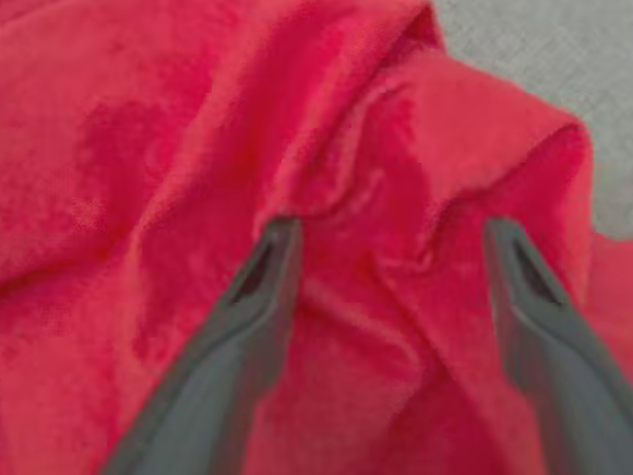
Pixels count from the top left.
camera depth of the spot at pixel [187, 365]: 0.078 m
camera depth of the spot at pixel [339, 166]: 0.106 m
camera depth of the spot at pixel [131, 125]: 0.115 m
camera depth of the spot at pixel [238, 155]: 0.108 m
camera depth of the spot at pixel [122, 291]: 0.111 m
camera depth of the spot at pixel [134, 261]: 0.110 m
